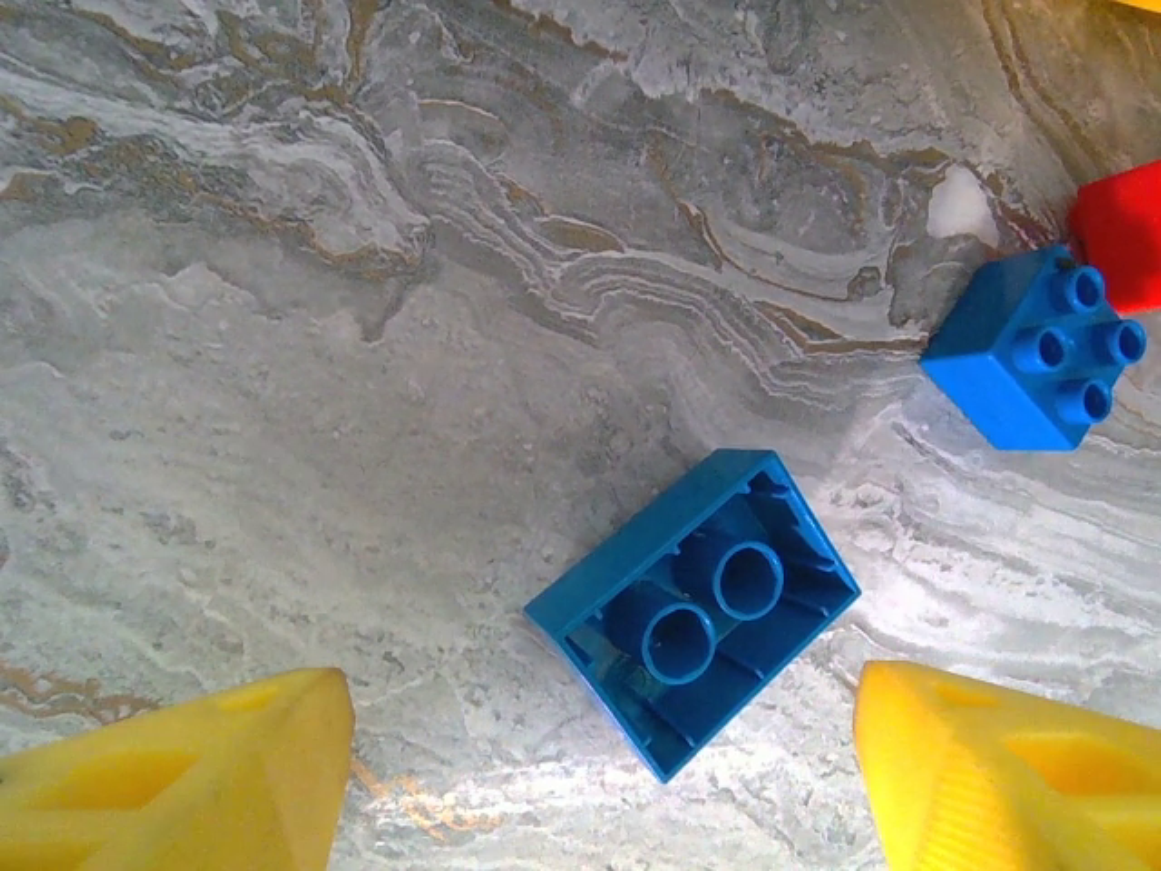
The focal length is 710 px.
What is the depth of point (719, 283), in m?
0.14
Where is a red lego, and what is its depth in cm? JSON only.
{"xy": [1114, 218], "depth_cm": 16.2}
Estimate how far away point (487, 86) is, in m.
0.13
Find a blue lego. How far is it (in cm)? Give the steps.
Pixel: (686, 612)
Edges: (598, 692), (812, 516)
Span in the image = √((812 - 598)² + (692 - 516)²) = 277 px
Real span ≈ 4.9 cm
Depth = focal length · real span / span in the image = 710 · 4.9 / 277 = 12.6 cm
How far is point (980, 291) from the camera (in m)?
0.16
